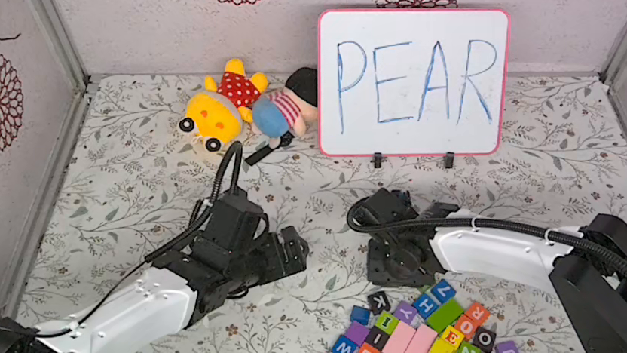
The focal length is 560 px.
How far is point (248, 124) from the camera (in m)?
1.140
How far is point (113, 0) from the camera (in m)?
1.125
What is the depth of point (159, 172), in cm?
107.7
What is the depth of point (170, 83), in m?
1.232
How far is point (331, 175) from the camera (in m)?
1.077
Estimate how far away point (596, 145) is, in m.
1.125
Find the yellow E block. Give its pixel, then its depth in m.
(444, 348), 0.844 m
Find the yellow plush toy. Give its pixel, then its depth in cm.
(215, 115), 107.6 cm
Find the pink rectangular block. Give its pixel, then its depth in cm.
(408, 343), 85.8 cm
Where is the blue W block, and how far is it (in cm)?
(344, 348), 85.6 cm
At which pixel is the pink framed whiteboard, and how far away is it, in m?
(391, 81), 1.034 m
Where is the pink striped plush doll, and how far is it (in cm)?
(292, 108), 108.8 cm
